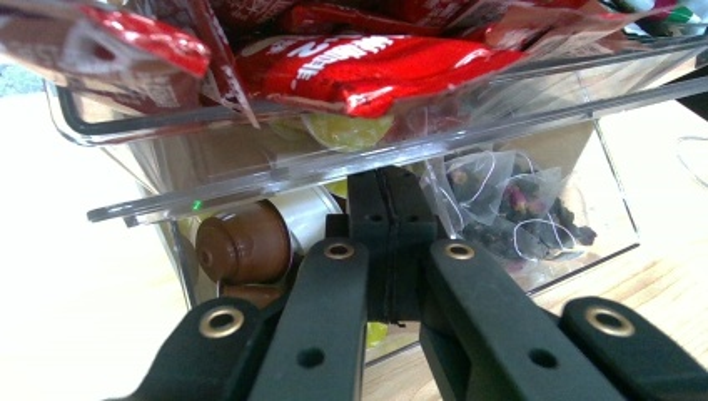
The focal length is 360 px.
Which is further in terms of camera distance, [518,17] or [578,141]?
[578,141]

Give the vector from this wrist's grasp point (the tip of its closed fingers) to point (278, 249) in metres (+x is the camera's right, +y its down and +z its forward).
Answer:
(-0.049, 0.018, 0.073)

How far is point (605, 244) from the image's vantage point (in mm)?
233

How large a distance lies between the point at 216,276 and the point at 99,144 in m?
0.128

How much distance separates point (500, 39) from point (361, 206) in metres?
0.049

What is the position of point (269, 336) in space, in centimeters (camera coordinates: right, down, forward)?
(-1.5, 2.4, 6.3)

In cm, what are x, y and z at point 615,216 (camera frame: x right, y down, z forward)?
(16.9, 1.0, 23.3)

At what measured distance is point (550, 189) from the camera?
0.820 feet

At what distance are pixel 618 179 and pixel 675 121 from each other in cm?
34.8

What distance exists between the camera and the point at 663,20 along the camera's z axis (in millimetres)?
142

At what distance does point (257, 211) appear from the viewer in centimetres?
18.7

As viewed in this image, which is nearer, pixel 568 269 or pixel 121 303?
pixel 568 269

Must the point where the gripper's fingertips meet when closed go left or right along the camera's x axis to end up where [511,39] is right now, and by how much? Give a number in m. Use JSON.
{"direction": "right", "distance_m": 0.017}

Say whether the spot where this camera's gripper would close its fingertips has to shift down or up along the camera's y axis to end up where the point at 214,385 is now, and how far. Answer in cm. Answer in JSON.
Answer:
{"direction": "down", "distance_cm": 1.8}

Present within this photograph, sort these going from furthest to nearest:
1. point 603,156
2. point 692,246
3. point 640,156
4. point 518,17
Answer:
point 640,156, point 692,246, point 603,156, point 518,17

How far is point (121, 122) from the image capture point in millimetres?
62

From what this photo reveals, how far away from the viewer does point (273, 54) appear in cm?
6.4

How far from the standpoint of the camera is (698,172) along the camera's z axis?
1.326 ft

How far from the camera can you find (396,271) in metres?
0.088

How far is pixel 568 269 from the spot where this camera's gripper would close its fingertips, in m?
0.157

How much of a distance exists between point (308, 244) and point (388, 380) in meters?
0.108

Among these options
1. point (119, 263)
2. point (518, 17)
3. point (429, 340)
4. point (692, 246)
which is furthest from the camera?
point (692, 246)

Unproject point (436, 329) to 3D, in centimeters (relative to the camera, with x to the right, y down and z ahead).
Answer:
(1.8, 2.8, 7.8)

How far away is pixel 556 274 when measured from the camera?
0.212 m

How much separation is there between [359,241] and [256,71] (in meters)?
0.044

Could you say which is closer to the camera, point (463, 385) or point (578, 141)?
point (463, 385)

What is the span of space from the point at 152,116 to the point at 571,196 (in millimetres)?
262
